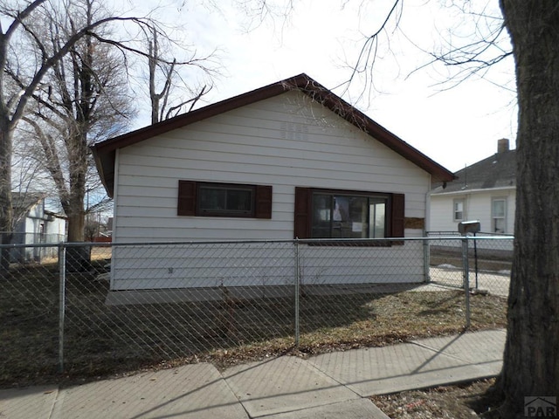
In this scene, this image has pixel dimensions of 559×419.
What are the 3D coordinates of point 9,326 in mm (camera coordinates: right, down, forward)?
(-3892, 1692, 5582)

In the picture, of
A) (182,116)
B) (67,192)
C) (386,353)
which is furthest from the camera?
(67,192)

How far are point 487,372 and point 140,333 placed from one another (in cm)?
418

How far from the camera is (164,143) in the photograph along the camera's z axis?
8062 millimetres

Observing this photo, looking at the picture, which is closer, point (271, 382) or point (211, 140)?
point (271, 382)

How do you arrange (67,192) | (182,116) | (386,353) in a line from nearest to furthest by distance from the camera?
(386,353), (182,116), (67,192)

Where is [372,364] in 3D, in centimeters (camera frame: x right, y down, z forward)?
(100, 167, 418)

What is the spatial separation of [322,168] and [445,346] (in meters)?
5.21

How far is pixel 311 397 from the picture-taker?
335cm

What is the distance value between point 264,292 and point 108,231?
179ft

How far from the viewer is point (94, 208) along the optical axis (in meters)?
18.6

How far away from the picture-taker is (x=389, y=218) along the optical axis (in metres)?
9.70

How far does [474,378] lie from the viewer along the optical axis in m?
3.80

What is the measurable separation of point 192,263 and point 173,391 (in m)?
4.78

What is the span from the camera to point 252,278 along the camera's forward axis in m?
8.46

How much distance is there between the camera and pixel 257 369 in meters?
4.00

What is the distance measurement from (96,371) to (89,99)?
572 inches

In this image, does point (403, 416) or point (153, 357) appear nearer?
point (403, 416)

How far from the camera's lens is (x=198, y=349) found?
4.60 meters

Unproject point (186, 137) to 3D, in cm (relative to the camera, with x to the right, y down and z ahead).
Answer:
(-197, -153, 821)

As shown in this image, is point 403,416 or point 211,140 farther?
point 211,140

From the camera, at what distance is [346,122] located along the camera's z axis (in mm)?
9266

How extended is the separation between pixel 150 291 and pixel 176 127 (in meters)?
3.36
